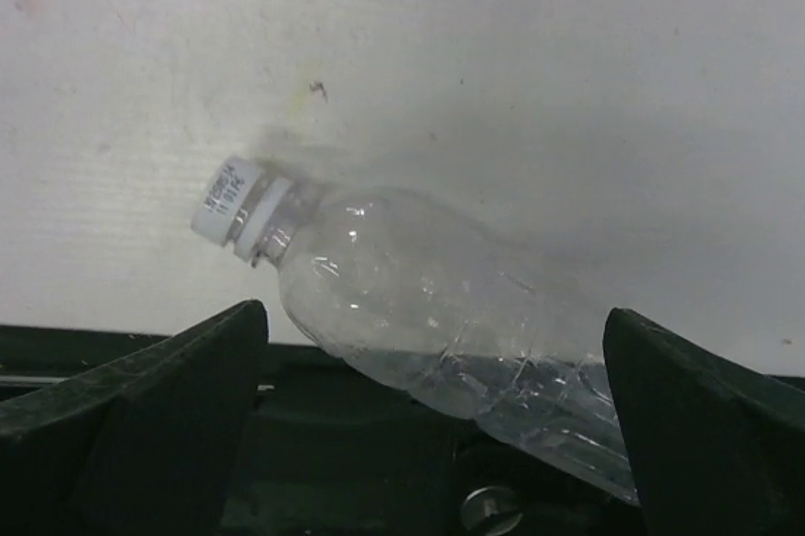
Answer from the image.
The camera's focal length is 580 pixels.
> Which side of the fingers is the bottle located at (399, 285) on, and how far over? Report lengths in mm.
left by 16 mm
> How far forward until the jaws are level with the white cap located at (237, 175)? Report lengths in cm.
approx. 5.4 cm
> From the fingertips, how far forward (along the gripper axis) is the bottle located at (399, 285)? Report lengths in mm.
approx. 57 mm
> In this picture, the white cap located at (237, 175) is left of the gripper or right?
left
